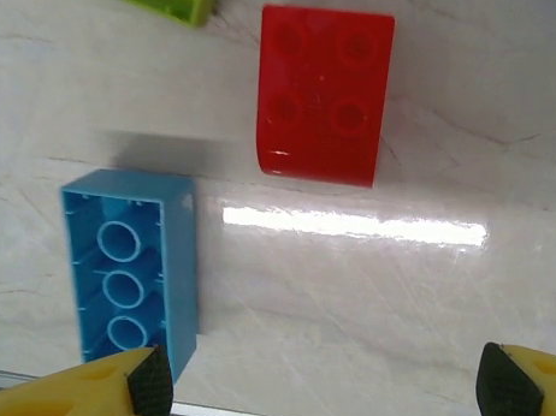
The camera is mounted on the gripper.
In a mirror-image copy of the picture, is the red brick at pixel (325, 95) farther left than the upturned blue brick at pixel (129, 269)?
Yes.
Someone faces the lens and wants the red brick at pixel (325, 95). Starting from the upturned blue brick at pixel (129, 269), which way should they reach, their right or left?
Left.
